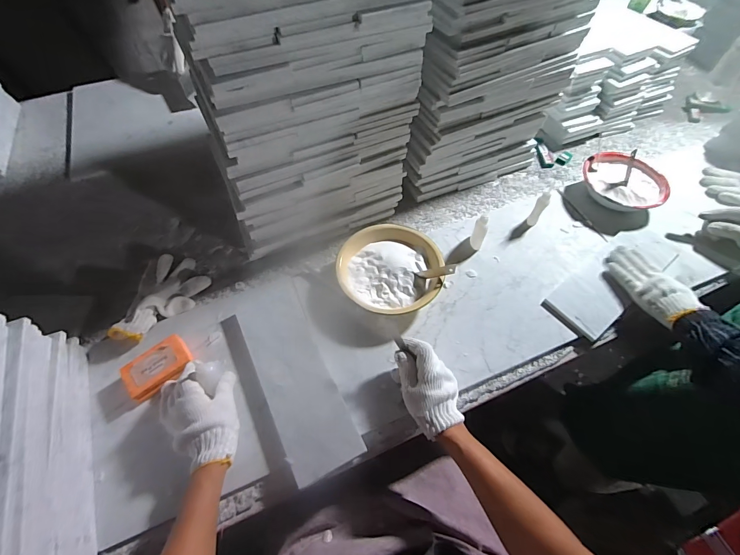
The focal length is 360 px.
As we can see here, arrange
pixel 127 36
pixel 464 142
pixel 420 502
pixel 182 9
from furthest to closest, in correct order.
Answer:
pixel 127 36 → pixel 464 142 → pixel 420 502 → pixel 182 9

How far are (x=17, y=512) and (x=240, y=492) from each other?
0.23 metres

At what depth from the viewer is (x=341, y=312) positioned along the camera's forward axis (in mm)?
627

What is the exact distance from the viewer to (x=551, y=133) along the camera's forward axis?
34.64 inches

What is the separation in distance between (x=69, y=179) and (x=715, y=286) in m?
1.39

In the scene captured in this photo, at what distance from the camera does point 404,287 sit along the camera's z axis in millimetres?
630

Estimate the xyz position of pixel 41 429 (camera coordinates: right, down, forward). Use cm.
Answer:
(-40.0, 18.5, 43.5)

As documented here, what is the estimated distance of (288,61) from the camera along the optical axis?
45.9cm

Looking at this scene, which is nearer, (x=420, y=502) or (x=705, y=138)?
(x=420, y=502)

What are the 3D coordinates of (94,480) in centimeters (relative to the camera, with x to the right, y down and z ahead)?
(-38.5, 28.3, 49.9)

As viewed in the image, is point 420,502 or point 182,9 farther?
point 420,502

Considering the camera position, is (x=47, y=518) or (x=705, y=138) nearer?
(x=47, y=518)

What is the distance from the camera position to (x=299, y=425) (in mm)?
516

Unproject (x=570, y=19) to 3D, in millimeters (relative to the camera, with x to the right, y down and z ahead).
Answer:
(361, -464, 641)

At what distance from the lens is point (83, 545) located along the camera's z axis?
0.44m

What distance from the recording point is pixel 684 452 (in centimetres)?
69.4

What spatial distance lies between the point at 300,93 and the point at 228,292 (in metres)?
0.37

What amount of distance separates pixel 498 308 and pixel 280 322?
0.38 metres

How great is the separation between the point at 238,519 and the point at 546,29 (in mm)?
919

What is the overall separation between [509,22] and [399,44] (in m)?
0.22

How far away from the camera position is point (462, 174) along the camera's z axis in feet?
2.54

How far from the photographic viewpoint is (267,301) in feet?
2.03

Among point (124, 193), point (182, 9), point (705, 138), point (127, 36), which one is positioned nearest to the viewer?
point (182, 9)
